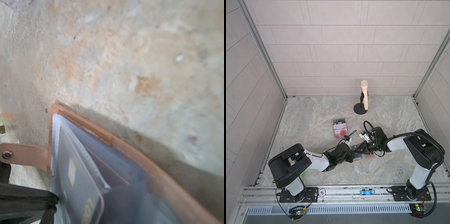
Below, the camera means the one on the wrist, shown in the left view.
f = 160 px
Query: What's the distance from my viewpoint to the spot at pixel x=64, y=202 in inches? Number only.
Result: 3.9
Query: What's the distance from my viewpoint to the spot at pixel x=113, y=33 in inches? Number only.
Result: 2.8
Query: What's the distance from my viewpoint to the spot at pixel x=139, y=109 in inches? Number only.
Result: 2.6
